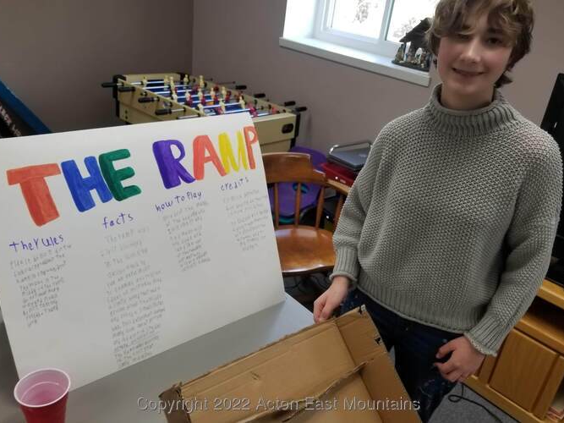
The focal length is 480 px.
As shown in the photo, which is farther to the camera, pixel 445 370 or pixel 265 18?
pixel 265 18

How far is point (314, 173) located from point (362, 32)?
1.28 meters

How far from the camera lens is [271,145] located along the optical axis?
2.54 metres

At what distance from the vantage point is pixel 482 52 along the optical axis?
0.84 m

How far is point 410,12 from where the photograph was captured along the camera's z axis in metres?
2.60

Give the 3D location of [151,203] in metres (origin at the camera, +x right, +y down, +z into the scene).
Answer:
(-0.25, -0.02, 0.92)

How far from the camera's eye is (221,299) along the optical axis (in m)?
1.03

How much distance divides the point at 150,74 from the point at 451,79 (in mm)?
2459

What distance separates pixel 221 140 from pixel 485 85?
545 millimetres

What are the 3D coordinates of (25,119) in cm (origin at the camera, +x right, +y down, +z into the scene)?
(-154, -55, 286)

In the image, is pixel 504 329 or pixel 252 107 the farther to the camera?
pixel 252 107

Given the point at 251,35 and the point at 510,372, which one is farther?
the point at 251,35

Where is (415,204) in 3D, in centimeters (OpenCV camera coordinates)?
(27, -1, 96)

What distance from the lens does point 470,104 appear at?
0.91 metres

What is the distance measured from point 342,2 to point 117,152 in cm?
246

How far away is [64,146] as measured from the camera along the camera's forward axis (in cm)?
83

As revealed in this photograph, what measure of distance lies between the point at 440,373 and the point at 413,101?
5.26 feet

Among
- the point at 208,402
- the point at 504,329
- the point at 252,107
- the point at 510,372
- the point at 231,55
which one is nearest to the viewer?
the point at 208,402

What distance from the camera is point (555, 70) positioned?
189 cm

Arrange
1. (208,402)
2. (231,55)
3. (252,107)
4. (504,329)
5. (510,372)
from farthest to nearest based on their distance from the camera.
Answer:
(231,55)
(252,107)
(510,372)
(504,329)
(208,402)

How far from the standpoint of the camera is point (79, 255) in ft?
2.70

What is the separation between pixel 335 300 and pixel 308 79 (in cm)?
202

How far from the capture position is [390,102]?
245 centimetres
